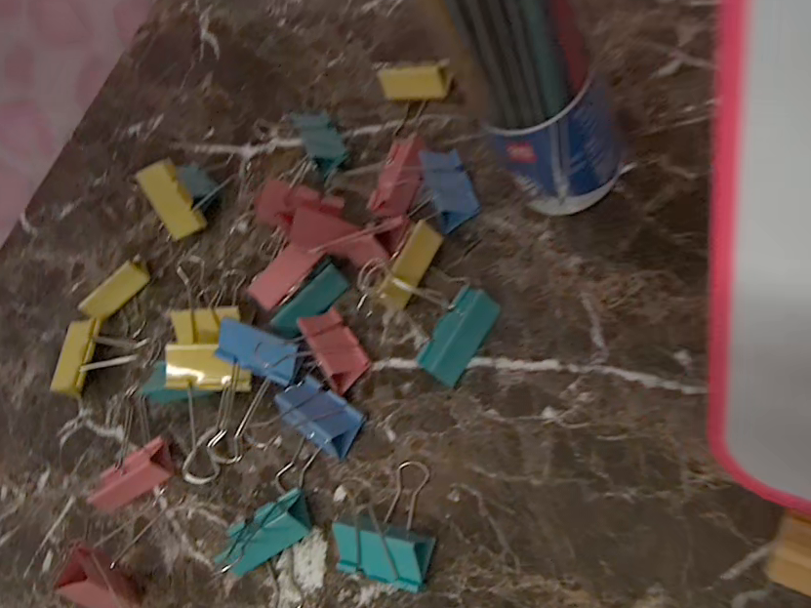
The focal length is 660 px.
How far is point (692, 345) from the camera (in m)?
0.320
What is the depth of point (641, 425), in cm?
31.5
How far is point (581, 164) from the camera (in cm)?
34.4
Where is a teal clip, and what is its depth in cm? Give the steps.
Pixel: (324, 290)
Opposite edges: (281, 335), (339, 272)
Size in pixels = √((339 − 281)² + (335 − 272)²) = 86 px
Physical size ≈ 5.2 cm
Depth = focal length × physical size ÷ size in pixels = 660 × 5.2 ÷ 86 = 39.9 cm
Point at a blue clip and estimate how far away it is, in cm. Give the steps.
Pixel: (324, 420)
Opposite edges: (285, 389), (353, 440)
Size in pixels = √((353 − 285)² + (440 − 389)²) = 85 px
Physical size ≈ 5.1 cm
Depth = focal length × physical size ÷ size in pixels = 660 × 5.1 ÷ 85 = 39.6 cm
